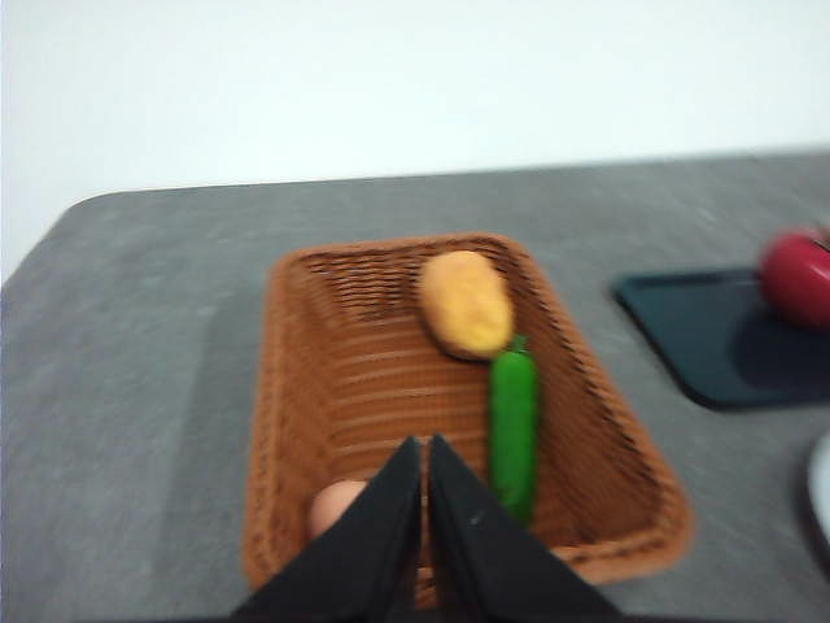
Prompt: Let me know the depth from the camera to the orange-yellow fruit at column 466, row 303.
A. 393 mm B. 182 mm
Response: A

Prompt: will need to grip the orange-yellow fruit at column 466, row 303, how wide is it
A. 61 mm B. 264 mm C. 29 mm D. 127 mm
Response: A

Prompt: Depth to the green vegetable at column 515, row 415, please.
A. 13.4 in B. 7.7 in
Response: A

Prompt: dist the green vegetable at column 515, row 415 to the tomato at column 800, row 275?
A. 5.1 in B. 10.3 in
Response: B

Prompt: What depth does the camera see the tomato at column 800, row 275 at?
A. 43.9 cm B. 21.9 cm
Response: A

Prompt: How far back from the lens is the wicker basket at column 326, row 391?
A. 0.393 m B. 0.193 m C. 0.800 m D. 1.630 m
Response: A

